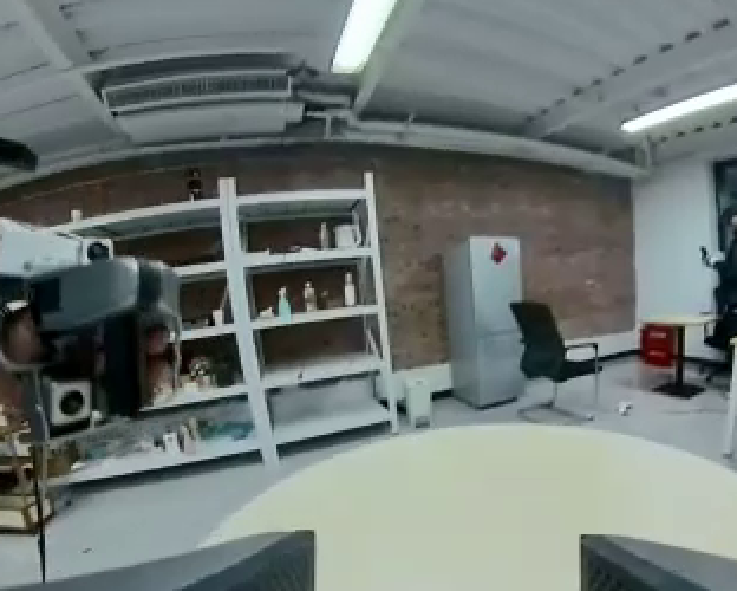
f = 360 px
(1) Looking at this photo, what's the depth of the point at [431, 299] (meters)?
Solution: 3.80
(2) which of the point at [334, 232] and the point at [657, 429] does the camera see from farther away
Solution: point at [334, 232]
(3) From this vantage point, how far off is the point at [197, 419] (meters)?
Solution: 3.02
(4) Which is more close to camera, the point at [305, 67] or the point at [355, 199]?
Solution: point at [305, 67]
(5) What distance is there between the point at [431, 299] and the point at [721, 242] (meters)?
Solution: 4.03
